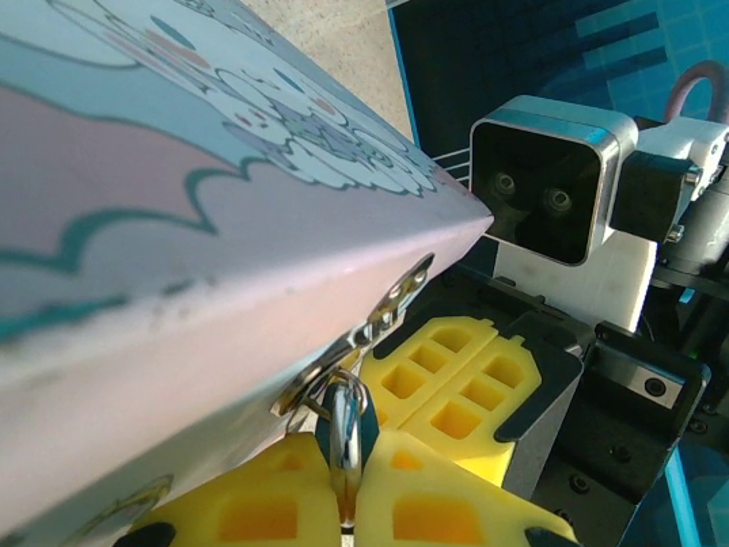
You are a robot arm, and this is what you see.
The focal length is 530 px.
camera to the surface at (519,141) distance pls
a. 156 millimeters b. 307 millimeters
a
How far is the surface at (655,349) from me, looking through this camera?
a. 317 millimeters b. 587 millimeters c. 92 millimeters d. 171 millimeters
d
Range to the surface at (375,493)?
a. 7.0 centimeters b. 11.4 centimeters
a
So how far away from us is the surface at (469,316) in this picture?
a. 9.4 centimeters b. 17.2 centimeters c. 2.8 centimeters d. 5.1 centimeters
b
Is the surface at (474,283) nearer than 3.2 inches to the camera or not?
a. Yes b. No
b
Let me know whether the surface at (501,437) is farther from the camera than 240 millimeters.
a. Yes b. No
b
